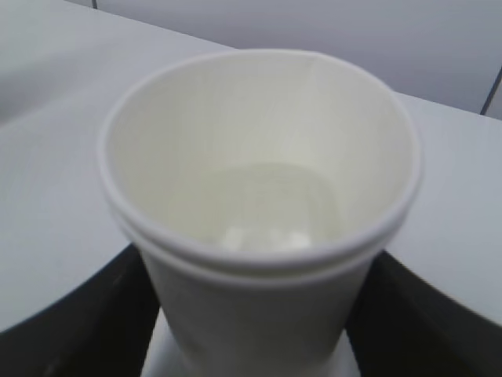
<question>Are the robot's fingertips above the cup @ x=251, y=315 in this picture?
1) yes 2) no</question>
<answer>1) yes</answer>
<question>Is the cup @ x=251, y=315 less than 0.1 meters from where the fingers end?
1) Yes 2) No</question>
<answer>1) Yes</answer>
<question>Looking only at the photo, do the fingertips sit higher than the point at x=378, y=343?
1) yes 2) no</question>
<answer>1) yes</answer>
